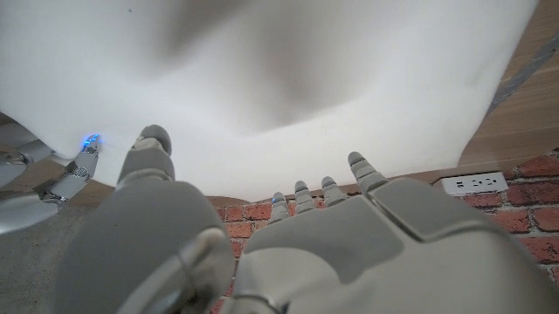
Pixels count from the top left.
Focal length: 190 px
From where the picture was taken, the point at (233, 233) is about 86.2 cm away.
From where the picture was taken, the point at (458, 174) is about 55.8 cm away.
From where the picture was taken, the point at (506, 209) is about 57.1 cm away.
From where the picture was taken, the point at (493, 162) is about 47.5 cm away.
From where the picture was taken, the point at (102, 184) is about 54.2 cm away.
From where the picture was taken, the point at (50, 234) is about 72.1 cm away.
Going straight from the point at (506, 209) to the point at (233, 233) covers 92.4 cm.
